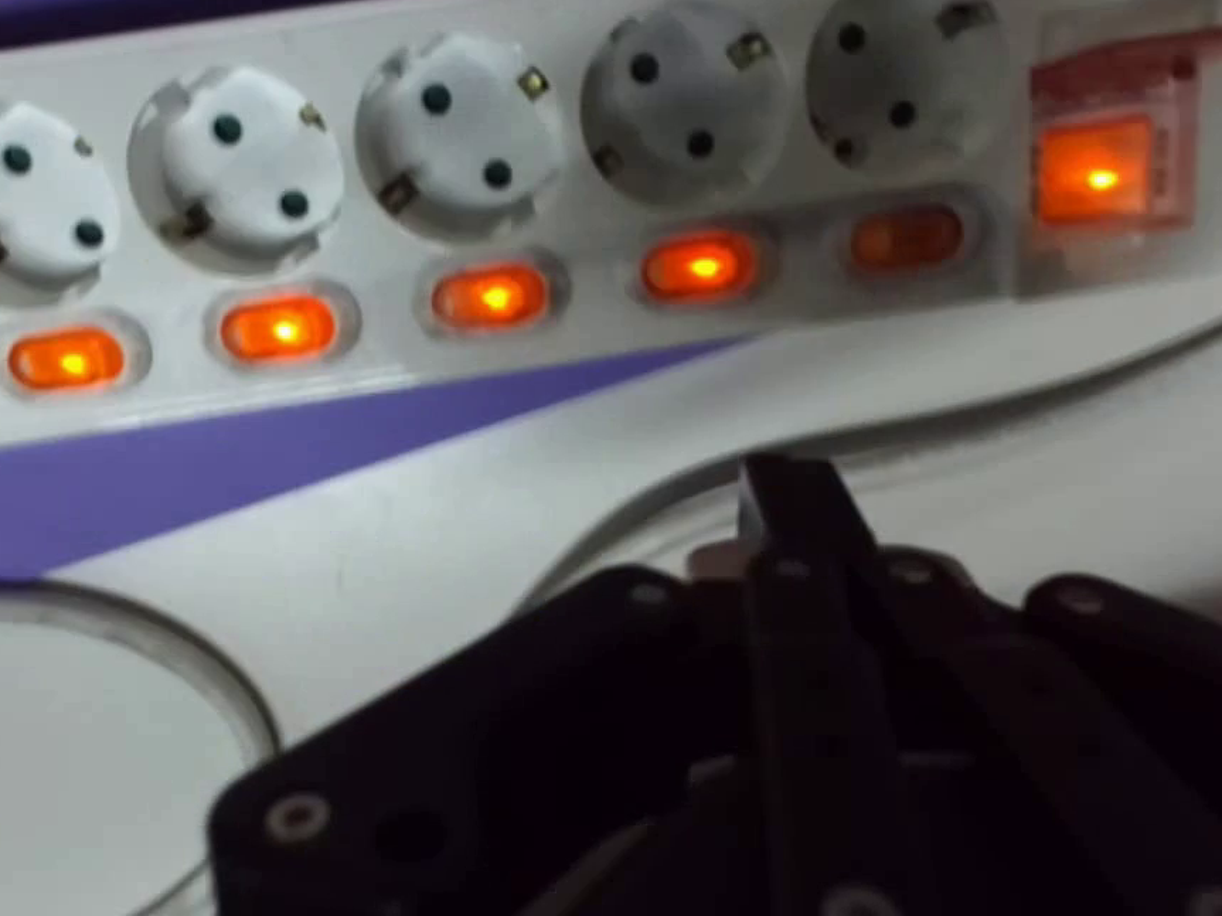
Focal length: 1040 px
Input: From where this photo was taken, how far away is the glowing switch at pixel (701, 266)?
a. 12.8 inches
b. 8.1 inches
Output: b. 8.1 inches
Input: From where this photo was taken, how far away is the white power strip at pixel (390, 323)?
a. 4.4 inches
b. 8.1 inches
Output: b. 8.1 inches
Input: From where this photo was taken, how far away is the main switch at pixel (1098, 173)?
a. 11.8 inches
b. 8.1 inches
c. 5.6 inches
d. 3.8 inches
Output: b. 8.1 inches
